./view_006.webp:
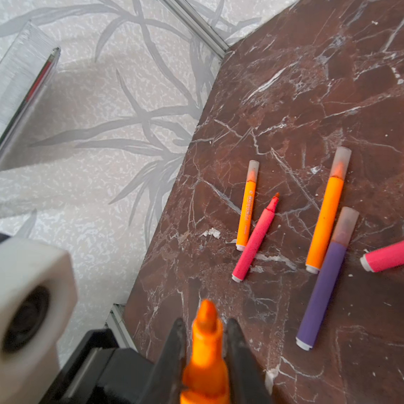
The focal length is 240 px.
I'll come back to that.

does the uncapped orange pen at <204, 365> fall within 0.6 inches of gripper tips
No.

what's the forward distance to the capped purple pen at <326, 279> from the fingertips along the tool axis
4.2 inches more.

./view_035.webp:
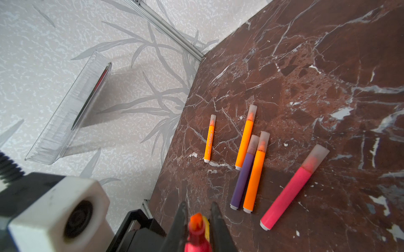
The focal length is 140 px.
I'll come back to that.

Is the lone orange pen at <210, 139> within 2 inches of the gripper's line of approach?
No.

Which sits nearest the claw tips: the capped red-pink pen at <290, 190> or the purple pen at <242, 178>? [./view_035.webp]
Should be the capped red-pink pen.

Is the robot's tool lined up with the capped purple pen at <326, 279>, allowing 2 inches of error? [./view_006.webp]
No.

